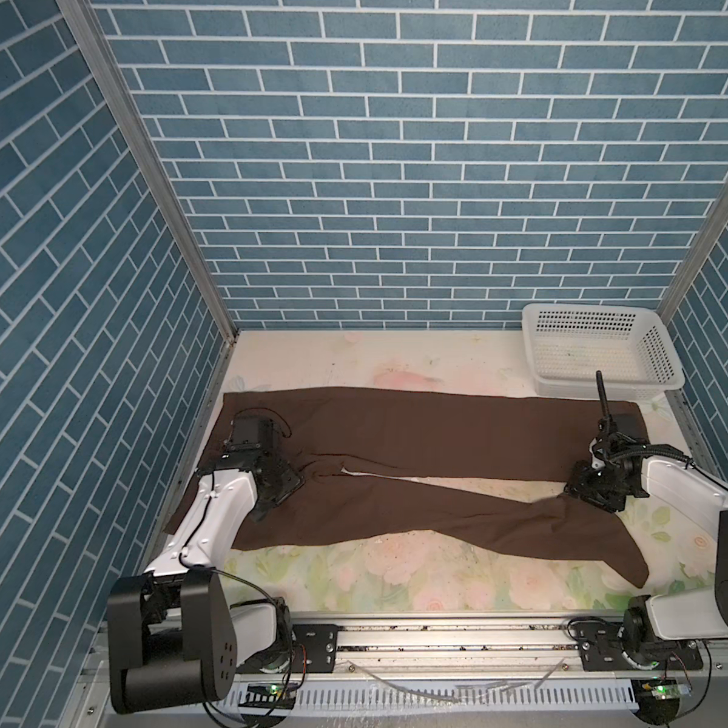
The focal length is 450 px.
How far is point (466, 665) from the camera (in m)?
0.744
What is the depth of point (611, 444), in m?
0.743
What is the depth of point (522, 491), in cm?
94.2
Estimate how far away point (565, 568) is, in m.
0.845
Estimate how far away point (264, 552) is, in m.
0.859
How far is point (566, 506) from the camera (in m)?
0.877
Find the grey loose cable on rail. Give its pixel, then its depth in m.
(563, 661), 0.743 m
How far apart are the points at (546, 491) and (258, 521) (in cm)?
57.1
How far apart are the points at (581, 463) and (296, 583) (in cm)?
57.4
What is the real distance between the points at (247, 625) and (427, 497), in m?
0.442
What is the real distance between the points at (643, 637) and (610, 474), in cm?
24.4
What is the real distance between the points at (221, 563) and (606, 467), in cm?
61.8
